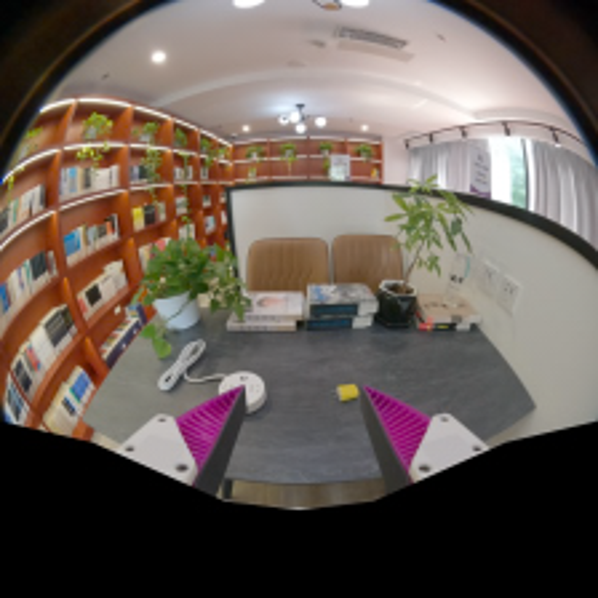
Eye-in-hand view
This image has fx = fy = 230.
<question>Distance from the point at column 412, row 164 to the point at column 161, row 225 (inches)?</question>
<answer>180.4in</answer>
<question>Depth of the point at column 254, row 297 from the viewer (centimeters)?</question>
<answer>78.1cm</answer>
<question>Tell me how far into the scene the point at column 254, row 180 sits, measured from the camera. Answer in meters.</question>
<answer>4.500m</answer>
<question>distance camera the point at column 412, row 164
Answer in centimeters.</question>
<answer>375.2cm</answer>
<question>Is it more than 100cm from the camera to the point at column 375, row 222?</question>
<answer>yes</answer>
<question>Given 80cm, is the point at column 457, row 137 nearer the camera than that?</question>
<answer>no</answer>
